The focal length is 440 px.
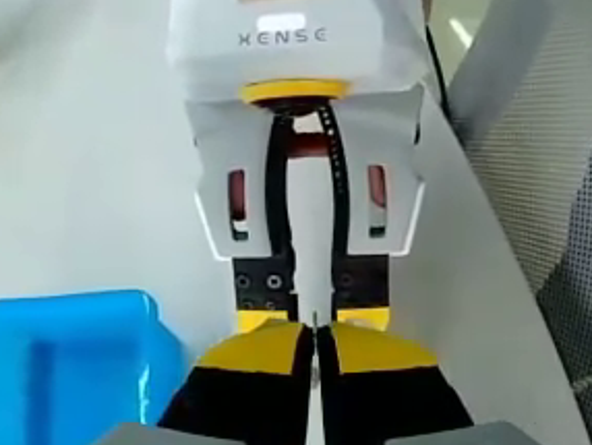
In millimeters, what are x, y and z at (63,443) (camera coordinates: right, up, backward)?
(-133, -137, -206)

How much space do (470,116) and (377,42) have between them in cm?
24.3

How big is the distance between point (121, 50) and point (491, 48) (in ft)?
1.21

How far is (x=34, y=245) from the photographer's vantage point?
0.29 meters

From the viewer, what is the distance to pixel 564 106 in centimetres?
23.3

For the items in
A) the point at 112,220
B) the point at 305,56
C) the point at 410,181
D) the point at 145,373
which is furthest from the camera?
the point at 112,220

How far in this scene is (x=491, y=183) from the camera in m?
0.29

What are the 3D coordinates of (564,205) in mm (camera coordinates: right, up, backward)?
(169, 3, -241)

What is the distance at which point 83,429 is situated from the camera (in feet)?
0.69

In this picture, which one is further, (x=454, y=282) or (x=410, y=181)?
(x=454, y=282)

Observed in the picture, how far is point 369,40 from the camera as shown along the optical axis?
85mm

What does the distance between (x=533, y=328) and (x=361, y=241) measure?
13.0 centimetres

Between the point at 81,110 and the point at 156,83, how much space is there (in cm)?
7.9

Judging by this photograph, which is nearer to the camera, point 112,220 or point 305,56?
point 305,56

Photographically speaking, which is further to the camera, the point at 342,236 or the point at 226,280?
the point at 226,280

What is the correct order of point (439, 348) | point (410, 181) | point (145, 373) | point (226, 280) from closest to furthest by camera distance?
point (410, 181) → point (145, 373) → point (439, 348) → point (226, 280)

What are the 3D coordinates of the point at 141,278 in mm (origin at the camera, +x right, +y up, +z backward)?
(-97, -39, -266)

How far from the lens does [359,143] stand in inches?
5.89

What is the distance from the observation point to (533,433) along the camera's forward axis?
182 mm

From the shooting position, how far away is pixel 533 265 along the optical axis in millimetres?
260

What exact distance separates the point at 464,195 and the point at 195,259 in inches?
6.84

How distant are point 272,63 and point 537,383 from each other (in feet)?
0.68

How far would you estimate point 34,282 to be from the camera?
273mm
